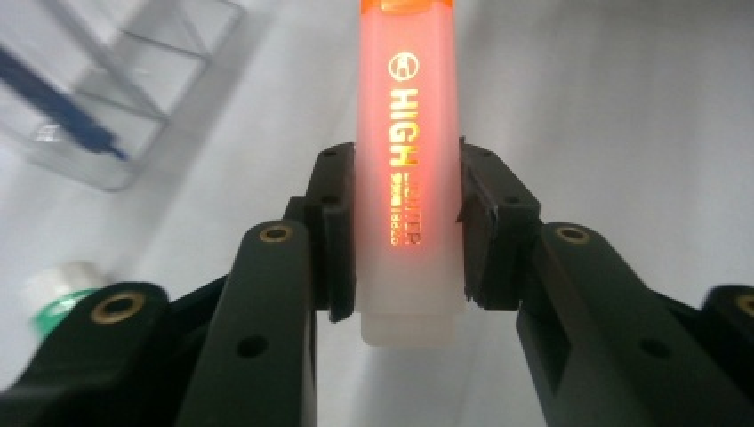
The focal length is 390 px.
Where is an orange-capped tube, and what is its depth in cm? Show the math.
Position in the image: (409, 257)
Edges: (356, 173), (459, 171)
Apparent size = √((459 − 356)² + (173 − 171)²) = 103 px
Actual size ≈ 2.2 cm
Depth = focal length × actual size / apparent size = 390 × 2.2 / 103 = 8.3 cm
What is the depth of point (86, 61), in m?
0.208
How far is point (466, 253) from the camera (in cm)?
8.6
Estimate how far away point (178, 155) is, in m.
0.186
